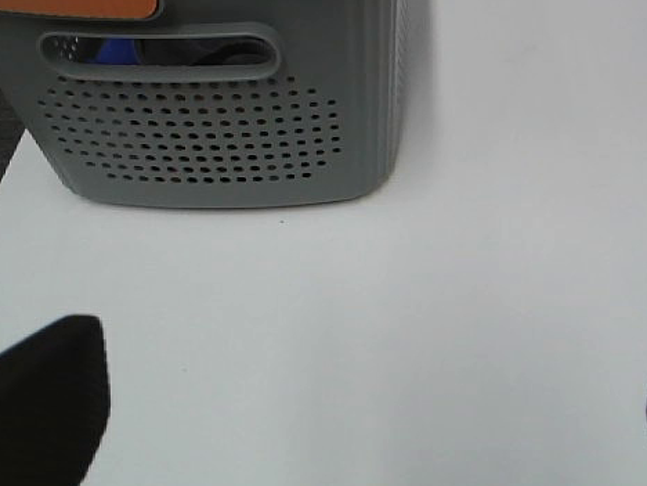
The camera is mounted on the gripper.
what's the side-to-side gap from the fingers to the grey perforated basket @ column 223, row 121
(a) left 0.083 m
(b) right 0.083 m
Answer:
(a) left 0.083 m
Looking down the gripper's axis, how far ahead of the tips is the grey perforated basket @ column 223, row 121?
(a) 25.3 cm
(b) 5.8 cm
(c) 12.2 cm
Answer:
(a) 25.3 cm
